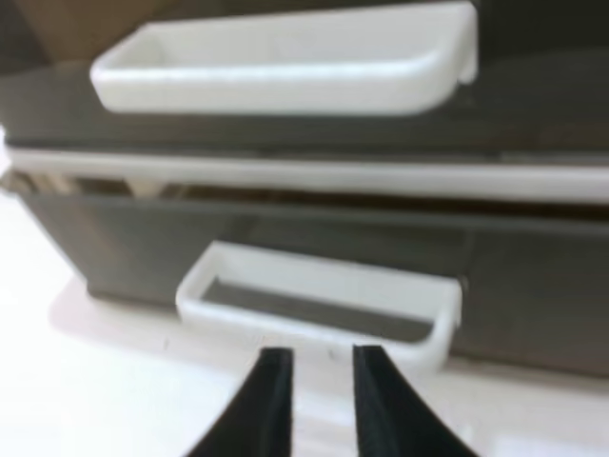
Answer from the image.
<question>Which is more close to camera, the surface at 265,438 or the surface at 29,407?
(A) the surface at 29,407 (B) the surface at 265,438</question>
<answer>B</answer>
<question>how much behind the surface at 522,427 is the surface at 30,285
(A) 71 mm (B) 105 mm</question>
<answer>B</answer>
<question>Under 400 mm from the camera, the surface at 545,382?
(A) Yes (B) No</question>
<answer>A</answer>
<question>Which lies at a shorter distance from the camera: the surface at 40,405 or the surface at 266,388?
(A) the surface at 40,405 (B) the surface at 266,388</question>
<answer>B</answer>
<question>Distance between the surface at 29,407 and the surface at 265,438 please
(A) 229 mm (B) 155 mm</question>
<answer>A</answer>
